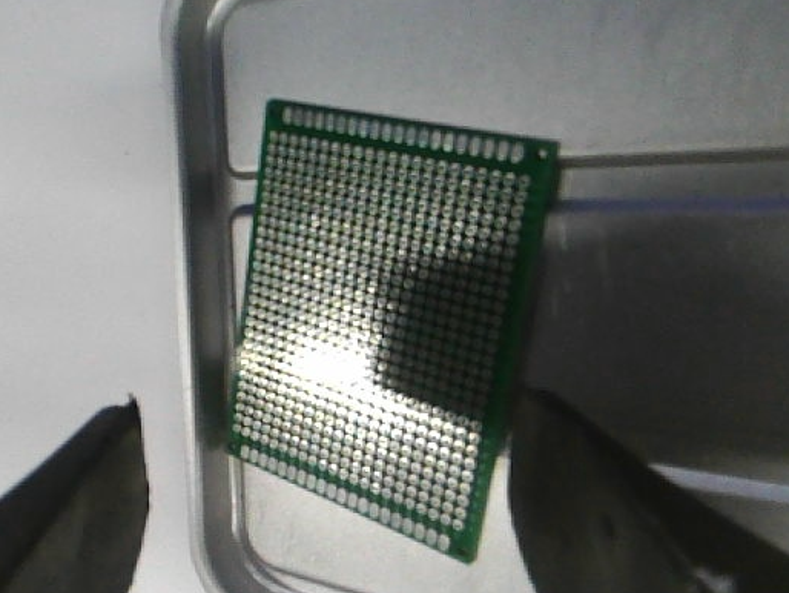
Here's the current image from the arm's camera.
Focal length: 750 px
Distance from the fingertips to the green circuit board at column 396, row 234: forty-six millimetres.
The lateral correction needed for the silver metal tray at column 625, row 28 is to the right.
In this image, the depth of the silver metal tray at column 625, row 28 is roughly one hundred twenty millimetres.
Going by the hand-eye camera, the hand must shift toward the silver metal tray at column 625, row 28 up.
